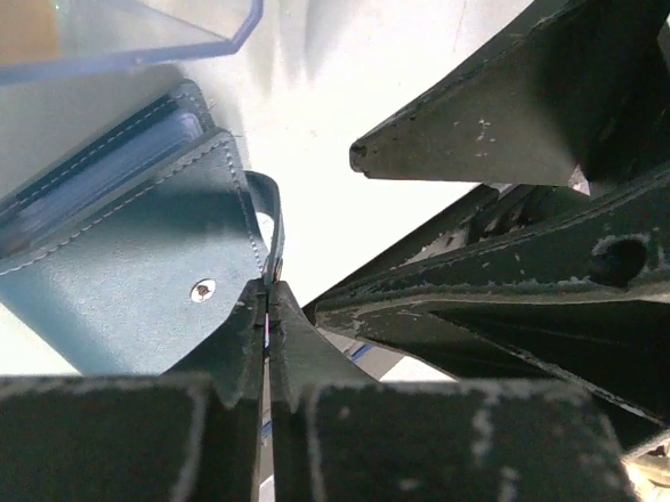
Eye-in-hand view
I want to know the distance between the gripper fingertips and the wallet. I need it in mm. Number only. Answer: 46
